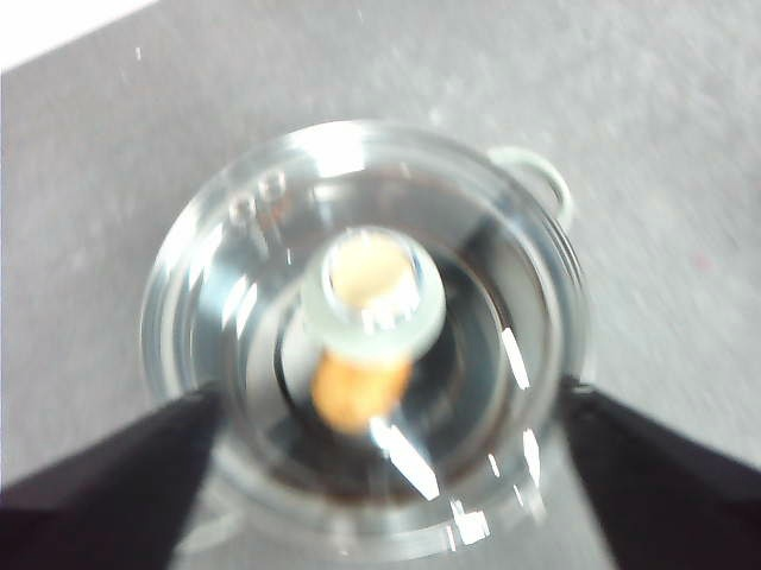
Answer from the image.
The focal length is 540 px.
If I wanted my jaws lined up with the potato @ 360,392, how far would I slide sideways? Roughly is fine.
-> 16 mm to the left
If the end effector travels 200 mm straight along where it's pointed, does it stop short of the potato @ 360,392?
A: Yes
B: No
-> B
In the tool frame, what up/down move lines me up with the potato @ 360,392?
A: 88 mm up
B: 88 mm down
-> B
